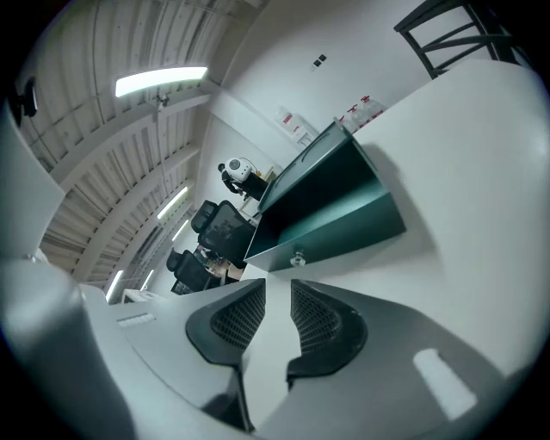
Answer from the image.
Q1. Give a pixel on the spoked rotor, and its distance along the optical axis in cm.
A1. Spoked rotor not visible.

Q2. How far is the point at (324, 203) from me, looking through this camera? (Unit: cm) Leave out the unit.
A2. 21.8

